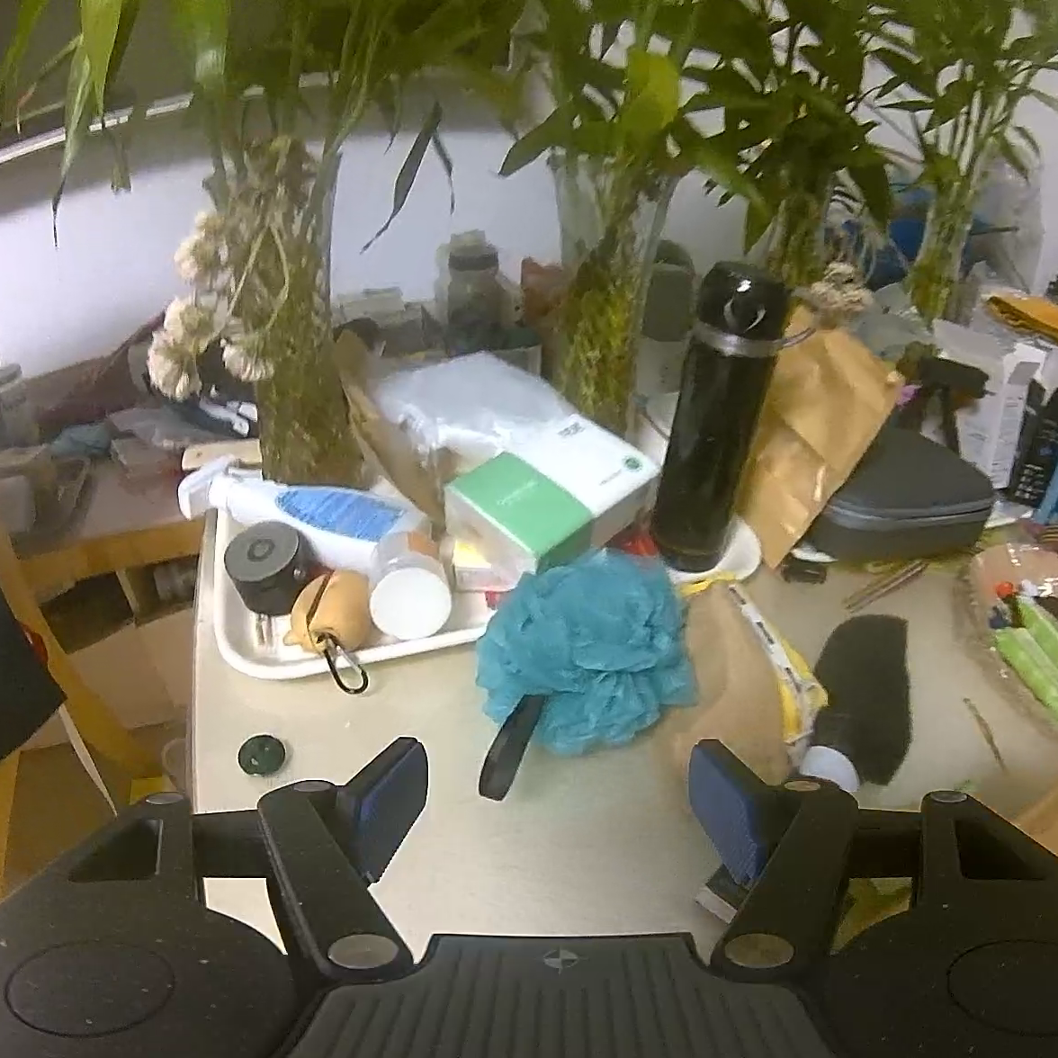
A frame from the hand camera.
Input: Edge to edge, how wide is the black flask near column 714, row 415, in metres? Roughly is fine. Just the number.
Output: 0.06
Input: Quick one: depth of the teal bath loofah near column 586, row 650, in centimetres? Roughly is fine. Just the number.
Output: 36
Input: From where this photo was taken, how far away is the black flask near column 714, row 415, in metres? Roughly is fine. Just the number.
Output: 0.45
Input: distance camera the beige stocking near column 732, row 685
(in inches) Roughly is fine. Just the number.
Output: 15
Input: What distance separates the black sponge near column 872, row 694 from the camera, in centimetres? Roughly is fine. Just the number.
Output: 40
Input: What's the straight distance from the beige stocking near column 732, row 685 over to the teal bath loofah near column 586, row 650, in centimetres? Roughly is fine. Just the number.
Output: 9
